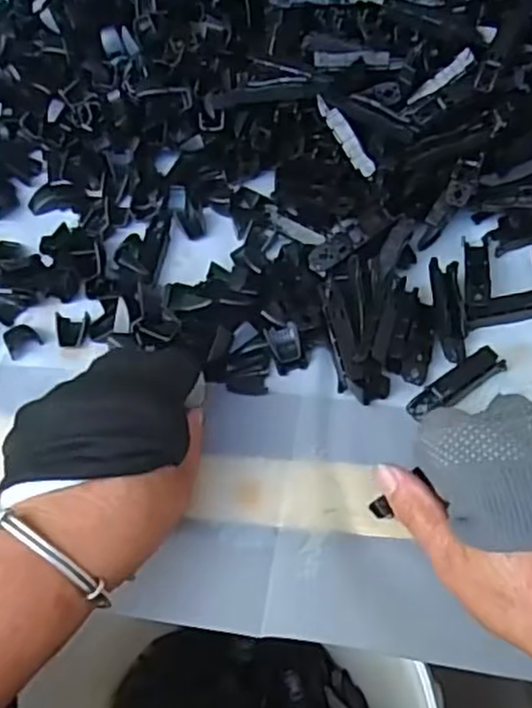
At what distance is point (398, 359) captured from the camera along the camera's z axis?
39.2 centimetres

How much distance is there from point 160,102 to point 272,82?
0.08 meters

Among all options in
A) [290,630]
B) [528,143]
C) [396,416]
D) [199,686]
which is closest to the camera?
[290,630]

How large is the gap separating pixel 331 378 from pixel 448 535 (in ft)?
0.39

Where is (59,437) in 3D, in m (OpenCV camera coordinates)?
(-0.091, 0.037, 0.320)

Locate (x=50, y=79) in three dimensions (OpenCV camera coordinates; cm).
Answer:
(-16.6, -21.2, 54.5)

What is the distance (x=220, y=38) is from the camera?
510mm

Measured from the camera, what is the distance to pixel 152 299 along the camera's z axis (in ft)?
1.39

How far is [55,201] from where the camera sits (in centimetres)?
50.4

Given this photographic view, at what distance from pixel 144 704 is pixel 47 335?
1.306ft

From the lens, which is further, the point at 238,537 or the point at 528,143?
the point at 528,143

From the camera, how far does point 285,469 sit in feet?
1.24

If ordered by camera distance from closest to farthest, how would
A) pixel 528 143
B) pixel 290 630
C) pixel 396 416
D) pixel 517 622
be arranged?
pixel 517 622
pixel 290 630
pixel 396 416
pixel 528 143

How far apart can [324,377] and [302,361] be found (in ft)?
0.05

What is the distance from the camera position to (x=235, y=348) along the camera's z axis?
40.5cm

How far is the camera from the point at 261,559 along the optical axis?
34.9 centimetres

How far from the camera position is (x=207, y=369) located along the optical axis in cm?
38.8

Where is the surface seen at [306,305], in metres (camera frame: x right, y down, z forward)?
(0.023, -0.028, 0.400)

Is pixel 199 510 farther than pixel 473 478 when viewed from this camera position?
Yes

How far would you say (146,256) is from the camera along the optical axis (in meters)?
0.46

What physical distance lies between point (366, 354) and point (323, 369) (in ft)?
0.10

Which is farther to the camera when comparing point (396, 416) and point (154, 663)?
point (154, 663)

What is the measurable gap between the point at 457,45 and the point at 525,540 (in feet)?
1.02
